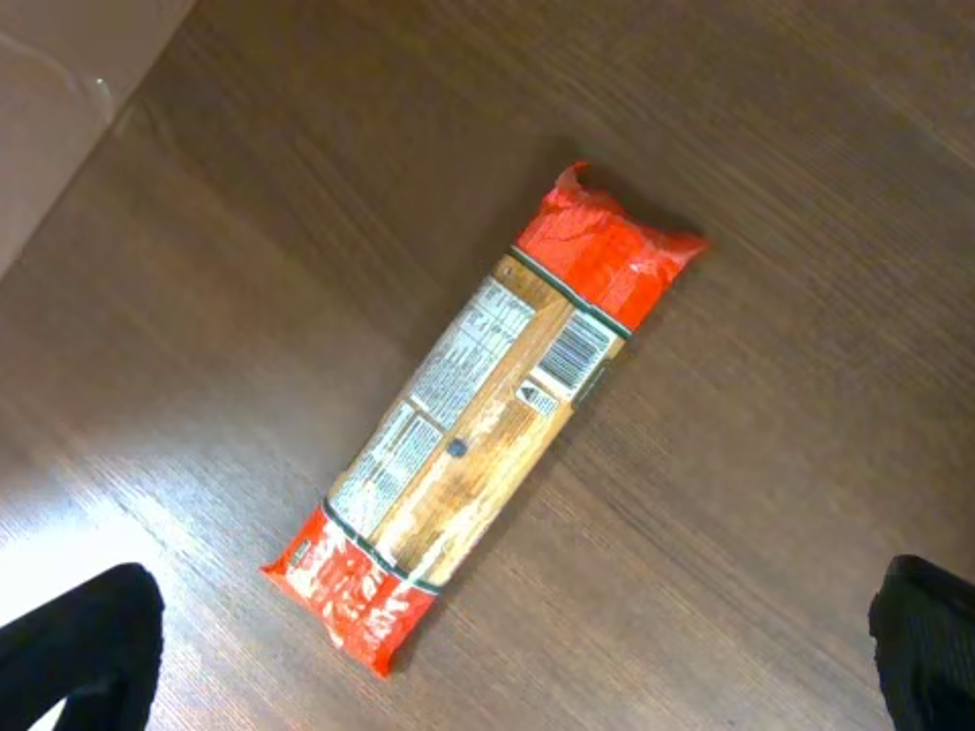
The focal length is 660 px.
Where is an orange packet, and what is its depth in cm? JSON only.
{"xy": [482, 415], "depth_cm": 35.8}
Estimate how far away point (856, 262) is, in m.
0.361
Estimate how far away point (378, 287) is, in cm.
40.1
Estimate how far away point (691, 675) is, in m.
0.369
